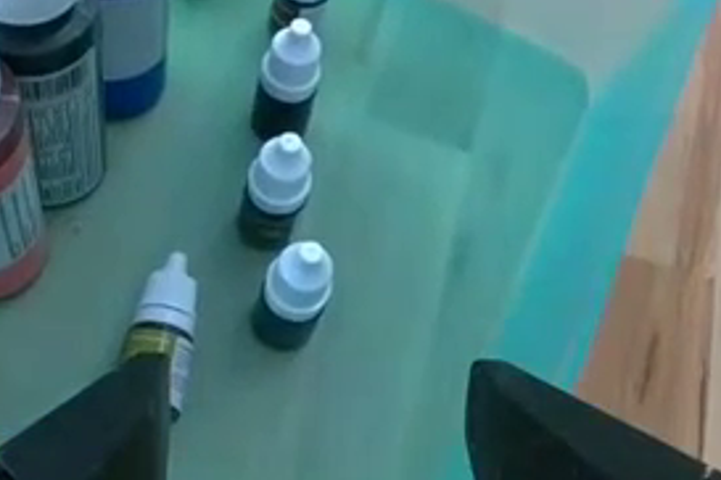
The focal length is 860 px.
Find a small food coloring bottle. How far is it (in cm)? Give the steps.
Pixel: (278, 178)
Edges: (245, 183), (307, 197)
Size in pixels = sqrt((307 - 245)**2 + (197 - 183)**2) = 64 px
True size ~ 1.8 cm
Depth = focal length * true size / size in pixels = 860 * 1.8 / 64 = 24.2 cm
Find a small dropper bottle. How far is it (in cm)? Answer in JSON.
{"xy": [289, 77], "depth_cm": 25.7}
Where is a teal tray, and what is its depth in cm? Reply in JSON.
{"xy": [489, 135], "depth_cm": 29.7}
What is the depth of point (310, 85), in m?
0.261
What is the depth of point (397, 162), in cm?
28.8
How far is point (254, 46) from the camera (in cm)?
30.3
